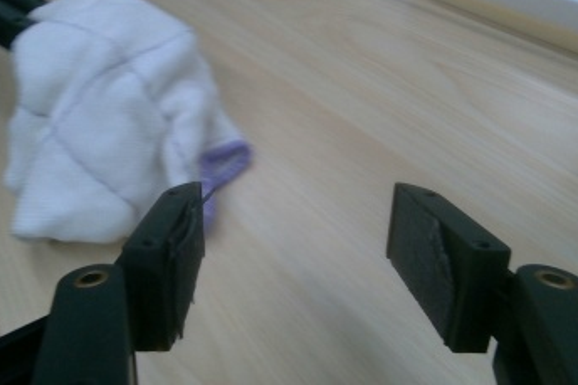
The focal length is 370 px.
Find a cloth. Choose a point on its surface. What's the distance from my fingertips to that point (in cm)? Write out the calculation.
Where the fingertips would meet: at (292, 204), depth ≈ 11.2 cm
Cloth: at (101, 125), depth ≈ 16.0 cm
Forward = object depth − fingertip depth = 16.0 − 11.2 = 4.8 cm
Right of the fingertips ≈ -8.0 cm
Down from the fingertips ≈ -3.2 cm
Total distance = √(forward² + right² + down²) = √(4.8² + (-8.0)² + (-3.2)²) = 9.9 cm
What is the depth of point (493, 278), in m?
0.069
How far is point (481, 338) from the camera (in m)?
0.073
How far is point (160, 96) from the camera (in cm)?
16.9
